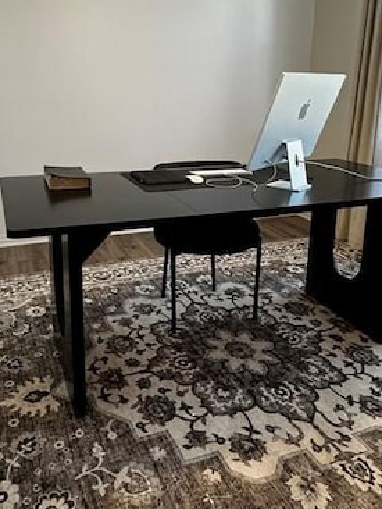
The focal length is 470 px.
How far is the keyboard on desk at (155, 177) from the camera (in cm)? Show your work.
Opposite edges: (126, 178), (189, 173)
Actual span ≈ 29.9 cm
Apparent span = √((189 − 126)² + (178 − 173)²) = 63 px
Depth = focal length × actual span ÷ apparent span = 470 × 29.9 ÷ 63 = 223.1 cm
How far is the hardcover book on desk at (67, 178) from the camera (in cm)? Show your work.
Opposite edges: (44, 180), (91, 180)
Actual span ≈ 19.4 cm
Apparent span = 91 − 44 = 47 px
Depth = focal length × actual span ÷ apparent span = 470 × 19.4 ÷ 47 = 194.0 cm
